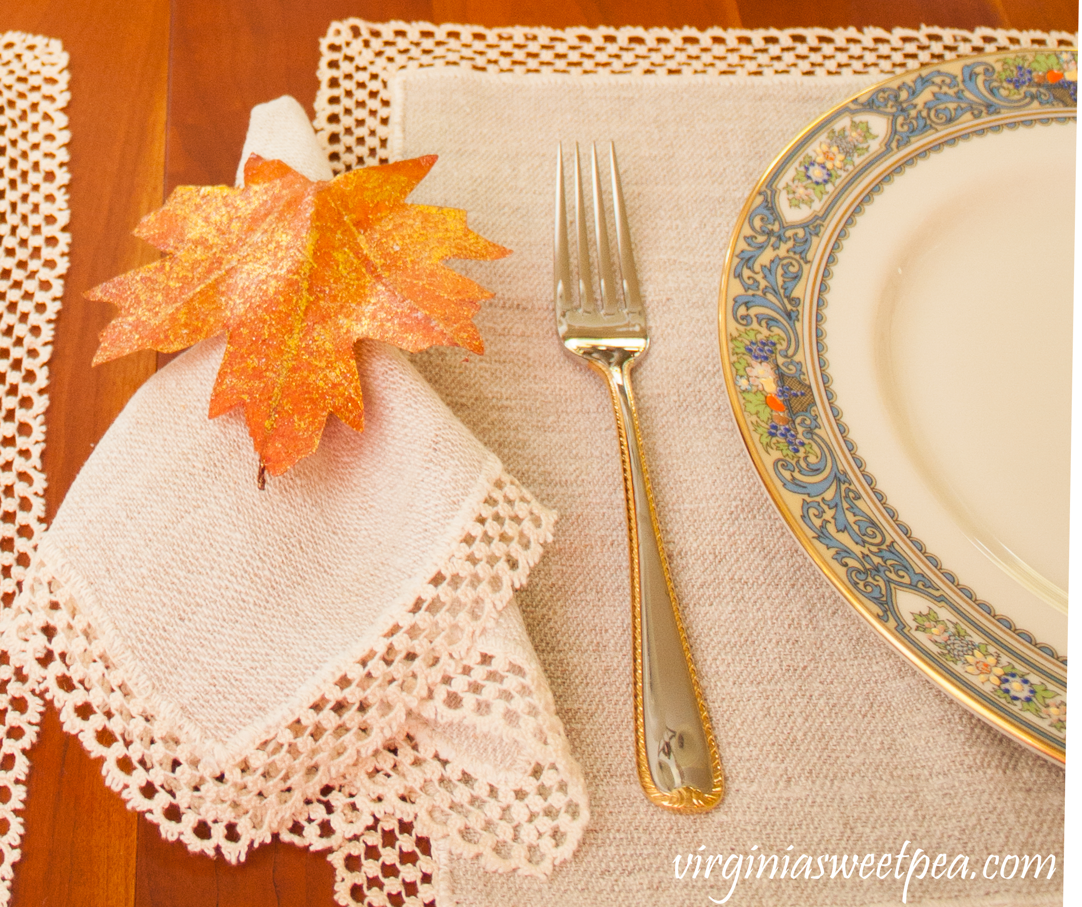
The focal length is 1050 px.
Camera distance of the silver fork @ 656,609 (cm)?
Its depth is about 28.9 centimetres.
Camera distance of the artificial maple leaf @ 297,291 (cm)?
Its depth is about 28.7 centimetres.
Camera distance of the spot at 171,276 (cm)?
Its depth is about 29.6 centimetres.
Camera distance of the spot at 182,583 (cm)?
Its depth is about 27.8 centimetres.
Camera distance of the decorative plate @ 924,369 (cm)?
Its depth is about 31.5 centimetres.
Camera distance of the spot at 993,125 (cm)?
Its depth is about 34.9 centimetres.
